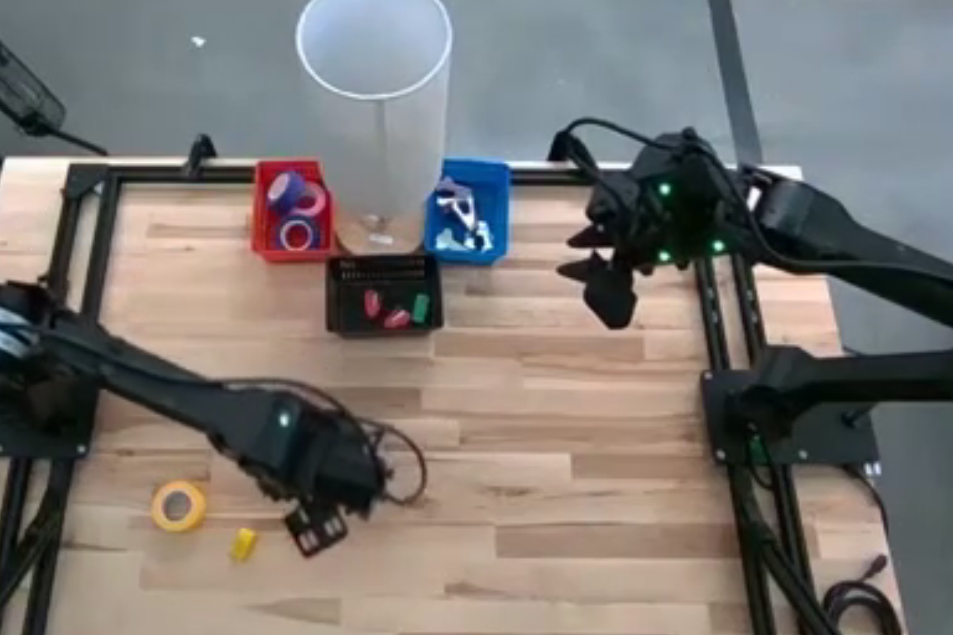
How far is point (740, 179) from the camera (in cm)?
72.9
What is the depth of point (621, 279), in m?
0.808
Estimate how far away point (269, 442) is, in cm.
68.2
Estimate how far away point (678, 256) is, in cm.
78.9
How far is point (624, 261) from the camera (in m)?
0.827
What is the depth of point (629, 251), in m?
0.818
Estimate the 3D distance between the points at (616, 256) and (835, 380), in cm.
27.3
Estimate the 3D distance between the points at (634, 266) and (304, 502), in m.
0.430
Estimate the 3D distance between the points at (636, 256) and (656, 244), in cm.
2.8
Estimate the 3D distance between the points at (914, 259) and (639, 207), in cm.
24.0
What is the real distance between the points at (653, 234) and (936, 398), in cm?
31.5
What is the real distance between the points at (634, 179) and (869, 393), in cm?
32.8
